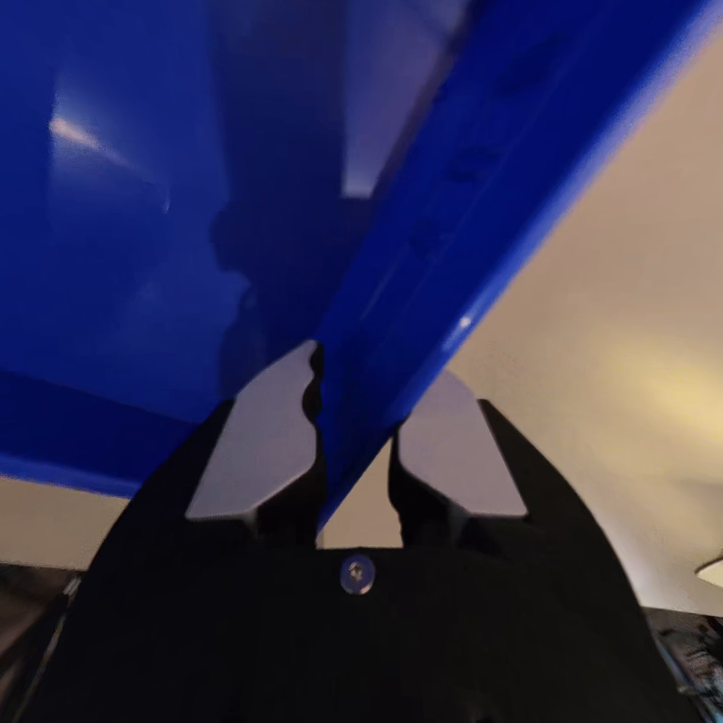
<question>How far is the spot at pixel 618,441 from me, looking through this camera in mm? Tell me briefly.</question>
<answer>About 262 mm from the camera.</answer>
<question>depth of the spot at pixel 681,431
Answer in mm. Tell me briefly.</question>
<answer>About 262 mm from the camera.</answer>
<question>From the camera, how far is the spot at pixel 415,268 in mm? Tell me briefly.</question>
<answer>Its depth is about 101 mm.</answer>
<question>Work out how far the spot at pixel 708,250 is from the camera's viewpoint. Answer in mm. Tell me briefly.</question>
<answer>About 174 mm.</answer>
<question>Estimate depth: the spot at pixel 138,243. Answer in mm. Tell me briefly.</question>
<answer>About 147 mm from the camera.</answer>
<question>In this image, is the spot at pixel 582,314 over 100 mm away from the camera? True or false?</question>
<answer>true</answer>
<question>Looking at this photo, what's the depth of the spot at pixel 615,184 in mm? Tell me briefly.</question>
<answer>Approximately 152 mm.</answer>
